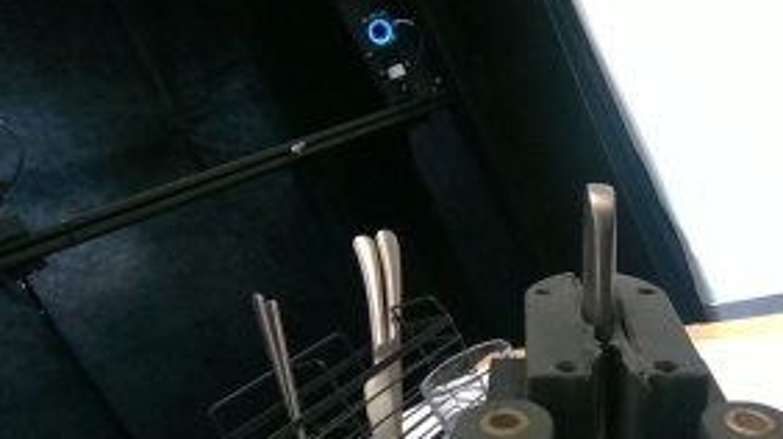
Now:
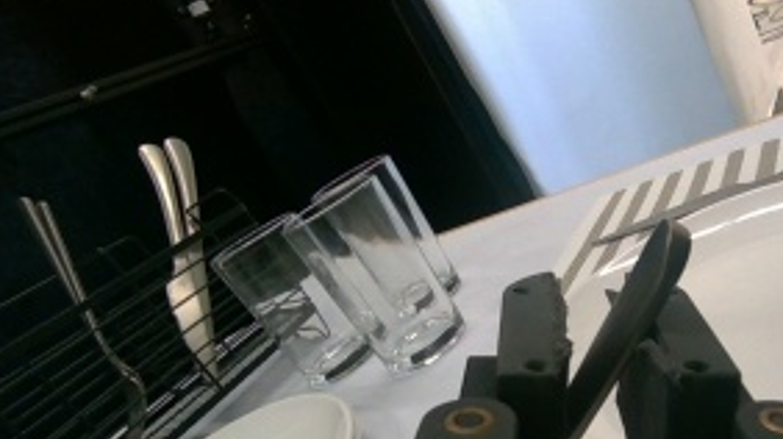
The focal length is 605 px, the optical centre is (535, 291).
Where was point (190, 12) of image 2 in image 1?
[388, 75]
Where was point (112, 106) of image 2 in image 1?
[314, 159]
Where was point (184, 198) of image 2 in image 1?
[389, 294]
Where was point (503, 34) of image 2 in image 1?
[675, 103]
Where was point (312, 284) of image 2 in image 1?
hidden
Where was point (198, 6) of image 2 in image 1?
[396, 70]
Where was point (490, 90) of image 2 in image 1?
[654, 156]
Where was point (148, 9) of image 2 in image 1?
[354, 72]
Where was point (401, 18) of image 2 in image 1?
[580, 87]
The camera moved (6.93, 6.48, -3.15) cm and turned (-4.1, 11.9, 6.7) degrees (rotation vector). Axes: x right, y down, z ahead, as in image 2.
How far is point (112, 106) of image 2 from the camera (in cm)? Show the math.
Match in image 1: (314, 159)
Lens distortion: small
Corrected for the turn = (314, 159) rotated by (4.1, -11.9, -6.7) degrees = (133, 134)
Shift in y = 134 - 106 = 28 px
Pixels from centre = 134 - 291 = -157 px
Depth = (focal length · move down - pixels from centre · move ahead) / shift = (605 · 6.48 - (-157) · (-3.15)) / 28 = (3920.4 - 494.55) / 28 = 3425.85 / 28 = 122.4 cm
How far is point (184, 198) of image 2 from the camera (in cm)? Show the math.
Match in image 1: (389, 294)
Lens distortion: small
Corrected for the turn = (389, 294) rotated by (4.1, -11.9, -6.7) degrees = (246, 275)
Shift in y = 275 - 198 = 77 px
Pixels from centre = 275 - 291 = -16 px
Depth = (focal length · move down - pixels from centre · move ahead) / shift = (605 · 6.48 - (-16) · (-3.15)) / 77 = (3920.4 - 50.4) / 77 = 3870 / 77 = 50.3 cm
